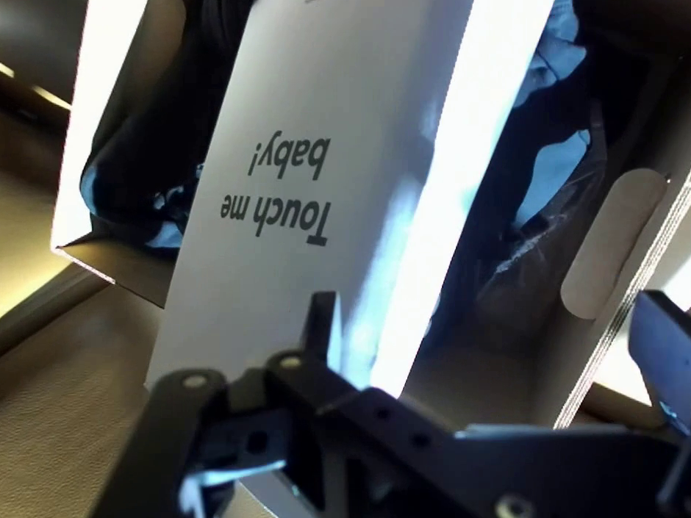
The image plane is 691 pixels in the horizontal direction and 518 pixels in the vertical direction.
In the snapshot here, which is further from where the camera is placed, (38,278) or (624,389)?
(624,389)

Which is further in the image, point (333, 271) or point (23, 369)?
point (23, 369)

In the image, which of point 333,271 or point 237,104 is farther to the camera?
point 237,104

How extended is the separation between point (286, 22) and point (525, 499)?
34.0 cm

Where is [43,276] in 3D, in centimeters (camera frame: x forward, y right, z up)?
(44.5, -23.6, -1.4)

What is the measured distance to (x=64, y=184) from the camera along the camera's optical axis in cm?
41.3

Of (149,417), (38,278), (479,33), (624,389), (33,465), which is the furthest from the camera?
(624,389)

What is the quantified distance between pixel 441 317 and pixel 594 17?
31.0 cm

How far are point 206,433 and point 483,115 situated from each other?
190 millimetres

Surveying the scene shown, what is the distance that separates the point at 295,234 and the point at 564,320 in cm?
28.0

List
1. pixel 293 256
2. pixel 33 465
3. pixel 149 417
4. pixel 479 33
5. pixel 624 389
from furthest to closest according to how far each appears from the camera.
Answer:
1. pixel 624 389
2. pixel 33 465
3. pixel 293 256
4. pixel 479 33
5. pixel 149 417

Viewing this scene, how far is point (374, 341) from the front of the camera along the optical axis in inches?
9.08

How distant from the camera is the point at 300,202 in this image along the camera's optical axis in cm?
28.5

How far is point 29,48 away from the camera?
0.666 m

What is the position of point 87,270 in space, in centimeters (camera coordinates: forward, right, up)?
(46.7, -21.4, -1.0)

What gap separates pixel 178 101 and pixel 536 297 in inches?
14.64

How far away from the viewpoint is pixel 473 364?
487 millimetres

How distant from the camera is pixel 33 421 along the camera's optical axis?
0.370m

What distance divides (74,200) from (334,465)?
392 millimetres

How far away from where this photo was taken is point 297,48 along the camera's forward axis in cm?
33.1

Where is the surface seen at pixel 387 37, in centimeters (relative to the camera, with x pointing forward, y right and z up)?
(26.2, 2.0, 10.8)

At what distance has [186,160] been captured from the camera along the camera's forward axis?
0.439 meters

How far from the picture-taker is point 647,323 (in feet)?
0.474
